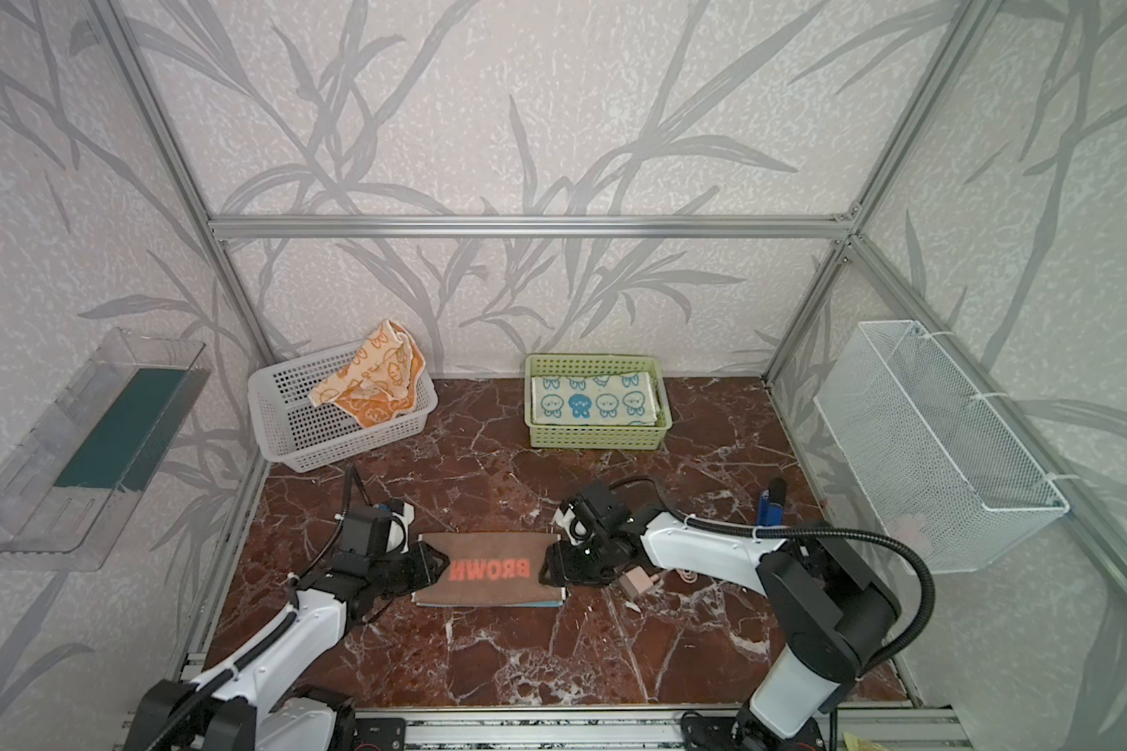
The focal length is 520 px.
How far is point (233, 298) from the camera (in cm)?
106.3
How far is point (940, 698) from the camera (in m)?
0.81
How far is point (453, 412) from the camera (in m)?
1.18
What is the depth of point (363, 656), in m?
0.84
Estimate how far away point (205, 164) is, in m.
0.89
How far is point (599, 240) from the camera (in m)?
1.02
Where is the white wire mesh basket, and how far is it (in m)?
(929, 485), 0.807 m
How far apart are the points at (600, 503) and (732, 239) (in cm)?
63.4
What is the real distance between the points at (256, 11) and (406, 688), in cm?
102.8
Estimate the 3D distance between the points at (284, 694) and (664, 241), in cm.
97.2
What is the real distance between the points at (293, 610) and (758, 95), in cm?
100.2
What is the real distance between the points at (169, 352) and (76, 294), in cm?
19.9
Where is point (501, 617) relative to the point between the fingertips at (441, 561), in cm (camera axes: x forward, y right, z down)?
0.7, 10.1, 9.7
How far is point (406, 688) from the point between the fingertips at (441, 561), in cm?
20.0
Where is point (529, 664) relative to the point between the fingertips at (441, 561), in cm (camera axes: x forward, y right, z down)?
-4.6, 14.7, 15.4
